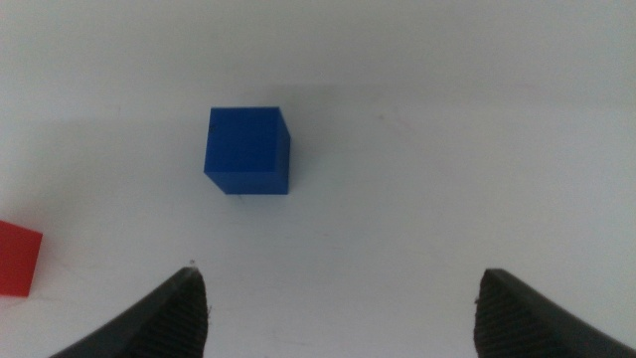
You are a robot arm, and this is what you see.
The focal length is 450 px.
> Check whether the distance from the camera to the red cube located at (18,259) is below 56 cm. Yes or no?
Yes
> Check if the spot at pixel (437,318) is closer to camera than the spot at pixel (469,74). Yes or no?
Yes
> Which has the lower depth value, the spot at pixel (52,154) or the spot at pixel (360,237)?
The spot at pixel (360,237)
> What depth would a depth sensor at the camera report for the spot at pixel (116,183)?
36.3 cm
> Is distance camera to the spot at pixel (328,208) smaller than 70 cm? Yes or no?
Yes
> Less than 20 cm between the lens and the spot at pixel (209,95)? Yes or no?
No
